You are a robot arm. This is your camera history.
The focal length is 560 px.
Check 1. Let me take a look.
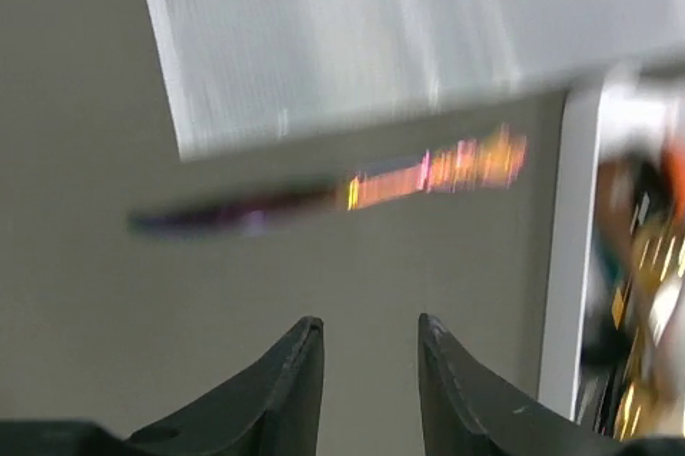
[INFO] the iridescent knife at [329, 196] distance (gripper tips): 17.2 cm
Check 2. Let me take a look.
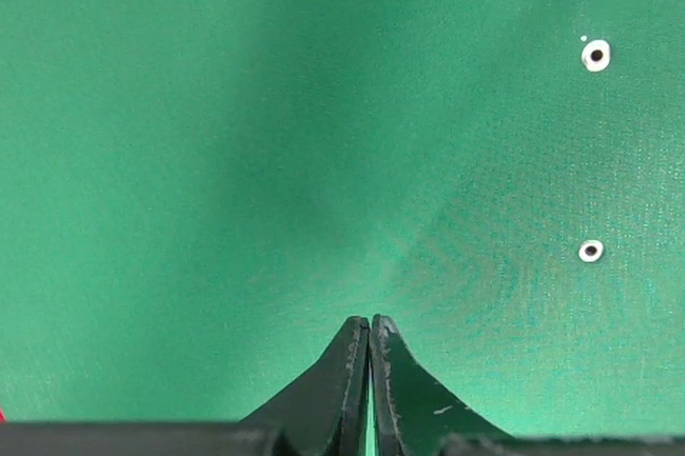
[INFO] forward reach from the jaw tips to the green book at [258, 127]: 4.6 cm
